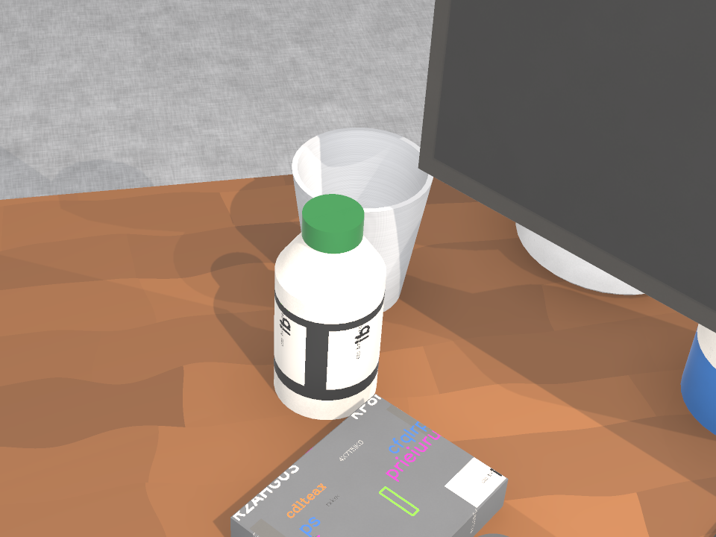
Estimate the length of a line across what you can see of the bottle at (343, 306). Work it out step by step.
Physical size: about 5.4 cm
Endpoints: (275, 306), (383, 307)
Size in pixels = sqrt((383 - 275)^2 + (307 - 306)^2) = 108 px
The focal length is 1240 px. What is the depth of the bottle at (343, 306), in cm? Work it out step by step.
Distance from the camera = focal length * physical size / size in pixels = 1240 * 5.4 / 108 = 62.0 cm
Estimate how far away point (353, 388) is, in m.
0.643
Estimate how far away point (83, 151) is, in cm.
207.6
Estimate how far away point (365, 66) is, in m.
2.322
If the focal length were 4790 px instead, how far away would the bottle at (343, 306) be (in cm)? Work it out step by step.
Distance from the camera = focal length * physical size / size in pixels = 4790 * 5.4 / 108 = 239.5 cm
